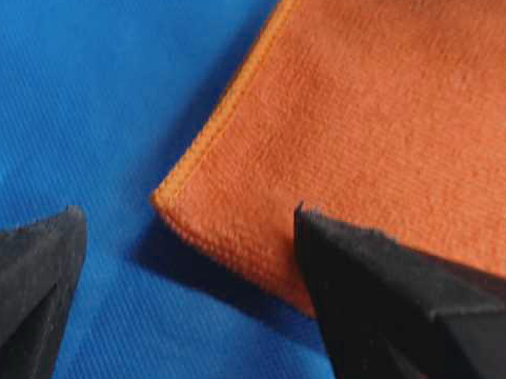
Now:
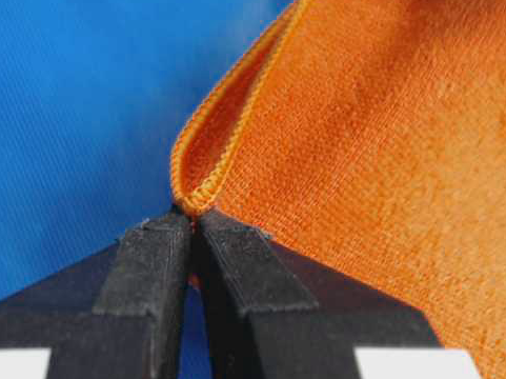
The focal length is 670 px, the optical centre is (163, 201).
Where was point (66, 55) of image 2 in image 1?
out of view
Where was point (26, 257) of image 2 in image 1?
out of view
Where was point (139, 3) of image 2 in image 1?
out of view
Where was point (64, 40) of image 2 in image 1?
out of view
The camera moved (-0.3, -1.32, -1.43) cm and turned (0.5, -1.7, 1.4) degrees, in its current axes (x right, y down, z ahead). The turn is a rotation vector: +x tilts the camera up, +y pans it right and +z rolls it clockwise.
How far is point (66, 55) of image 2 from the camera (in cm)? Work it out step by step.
Match in image 1: out of view, so can't triangulate
Estimated depth: about 21.2 cm
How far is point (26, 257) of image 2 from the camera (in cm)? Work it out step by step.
Match in image 1: out of view, so can't triangulate
Estimated depth: about 19.0 cm
